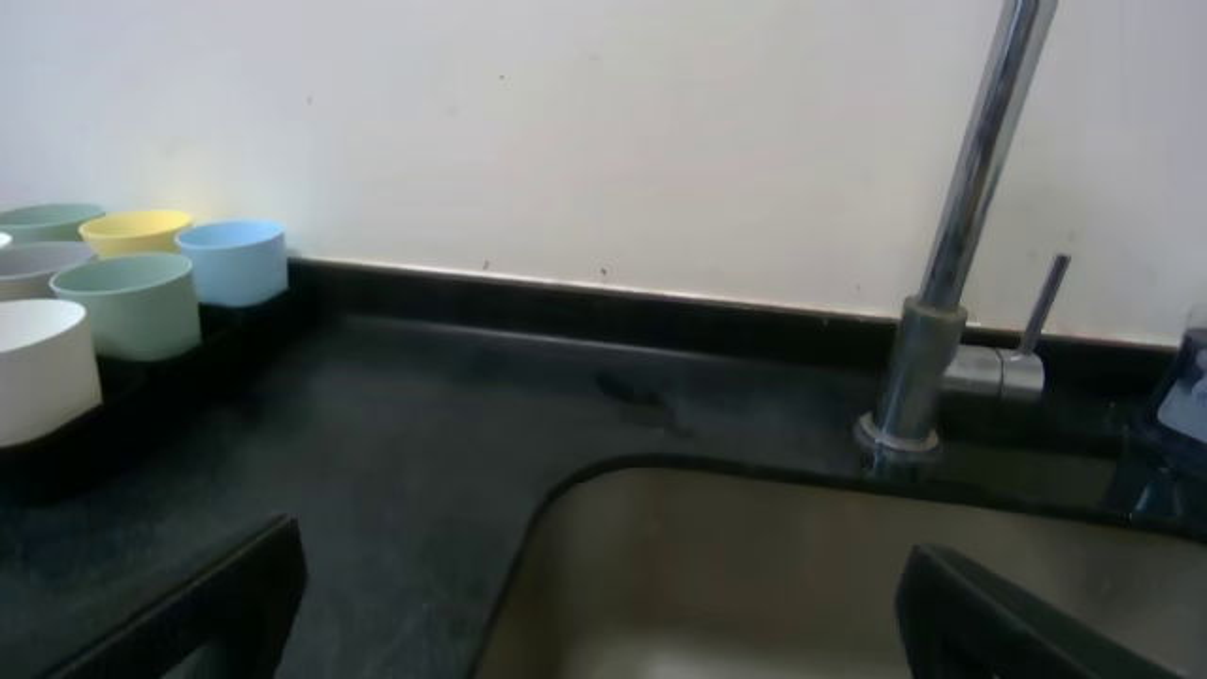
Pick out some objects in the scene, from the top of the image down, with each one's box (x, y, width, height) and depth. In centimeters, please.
- metal faucet: [856, 0, 213, 464], 37.8 cm
- green cup: [0, 204, 104, 39], 54.5 cm
- yellow cup: [79, 209, 113, 49], 51.3 cm
- blue cup: [175, 219, 112, 88], 47.1 cm
- green cup: [51, 253, 151, 109], 39.1 cm
- black tray: [0, 287, 317, 217], 37.2 cm
- white cup: [0, 300, 102, 147], 32.7 cm
- clear bottle: [1141, 304, 66, 171], 42.0 cm
- sink: [473, 468, 734, 211], 41.3 cm

